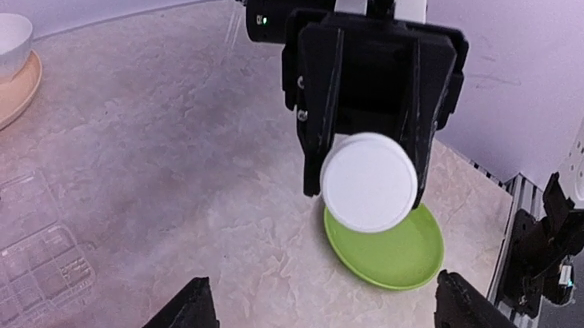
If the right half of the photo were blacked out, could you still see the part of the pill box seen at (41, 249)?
Yes
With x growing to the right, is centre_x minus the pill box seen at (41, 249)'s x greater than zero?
Yes
